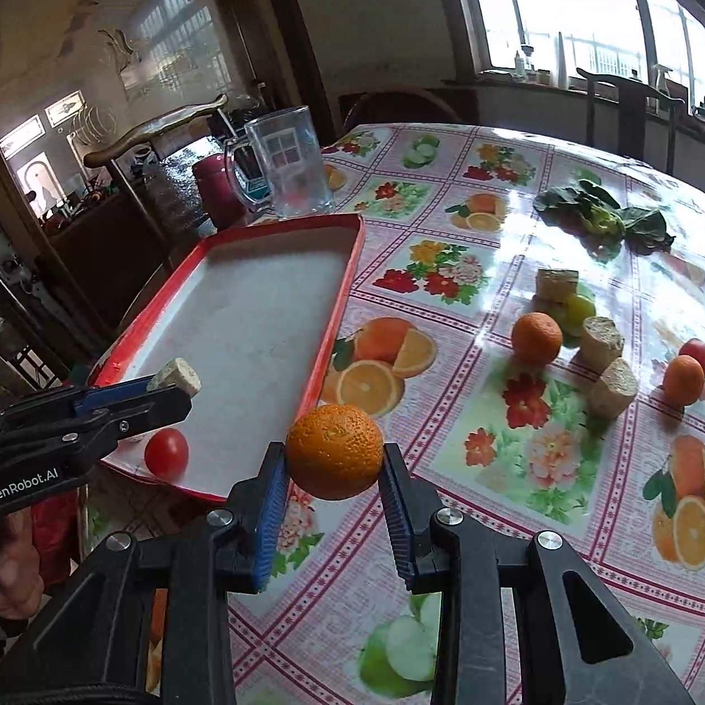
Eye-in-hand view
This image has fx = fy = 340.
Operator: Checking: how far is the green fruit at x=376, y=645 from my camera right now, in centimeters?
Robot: 12.4
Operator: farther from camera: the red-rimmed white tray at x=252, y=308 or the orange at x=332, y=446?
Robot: red-rimmed white tray
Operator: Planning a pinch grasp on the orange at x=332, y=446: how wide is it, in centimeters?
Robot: 3.1
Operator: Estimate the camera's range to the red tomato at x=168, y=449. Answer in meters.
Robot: 0.199
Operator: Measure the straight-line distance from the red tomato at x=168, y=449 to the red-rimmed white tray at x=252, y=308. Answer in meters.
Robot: 0.161
